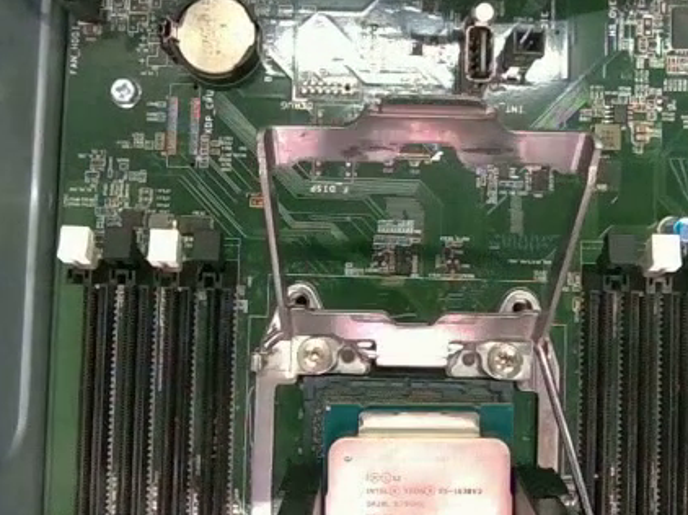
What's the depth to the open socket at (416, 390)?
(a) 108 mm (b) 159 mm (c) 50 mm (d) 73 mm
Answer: (b) 159 mm
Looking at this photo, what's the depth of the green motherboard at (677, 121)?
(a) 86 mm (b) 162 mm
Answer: (b) 162 mm
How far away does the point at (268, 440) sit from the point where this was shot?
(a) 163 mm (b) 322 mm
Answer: (a) 163 mm
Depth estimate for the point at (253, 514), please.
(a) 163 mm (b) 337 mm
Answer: (a) 163 mm
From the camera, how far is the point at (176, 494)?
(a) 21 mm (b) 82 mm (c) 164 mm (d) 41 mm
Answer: (c) 164 mm
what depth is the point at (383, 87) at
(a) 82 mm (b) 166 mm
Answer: (b) 166 mm
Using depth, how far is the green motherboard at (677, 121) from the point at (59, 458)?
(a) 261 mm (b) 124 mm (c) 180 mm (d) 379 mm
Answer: (c) 180 mm
